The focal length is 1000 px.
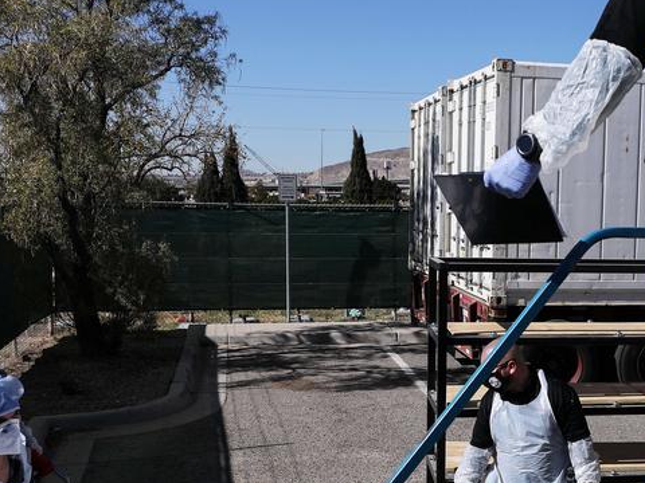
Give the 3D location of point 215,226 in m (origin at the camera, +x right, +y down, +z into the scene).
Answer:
(-1.79, -0.24, 17.29)

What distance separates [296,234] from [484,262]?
41.9 feet

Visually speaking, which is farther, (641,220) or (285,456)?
(641,220)

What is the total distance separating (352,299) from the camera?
58.3ft

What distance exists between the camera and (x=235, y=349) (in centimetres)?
1462

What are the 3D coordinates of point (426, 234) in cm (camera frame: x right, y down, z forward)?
(146, -10, 1395)

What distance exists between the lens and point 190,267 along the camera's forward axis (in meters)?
17.3

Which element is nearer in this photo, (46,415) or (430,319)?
(430,319)

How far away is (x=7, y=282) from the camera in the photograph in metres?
13.6

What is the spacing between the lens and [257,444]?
8908 mm

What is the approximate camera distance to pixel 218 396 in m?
11.2

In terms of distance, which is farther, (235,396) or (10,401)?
(235,396)

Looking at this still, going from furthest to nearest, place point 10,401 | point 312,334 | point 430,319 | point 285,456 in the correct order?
point 312,334
point 285,456
point 430,319
point 10,401

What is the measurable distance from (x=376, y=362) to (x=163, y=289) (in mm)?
2934

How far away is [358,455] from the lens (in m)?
8.48

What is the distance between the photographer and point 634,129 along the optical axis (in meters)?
10.5

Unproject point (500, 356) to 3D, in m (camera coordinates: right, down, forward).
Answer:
(0.51, 0.33, 2.83)

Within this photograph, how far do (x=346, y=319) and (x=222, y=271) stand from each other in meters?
2.28

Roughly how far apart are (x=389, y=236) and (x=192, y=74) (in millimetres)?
5559

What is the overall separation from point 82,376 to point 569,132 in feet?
33.9

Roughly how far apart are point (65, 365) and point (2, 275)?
1.76 m

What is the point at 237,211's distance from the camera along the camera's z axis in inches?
682

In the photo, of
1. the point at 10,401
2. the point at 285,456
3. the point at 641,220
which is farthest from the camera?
the point at 641,220
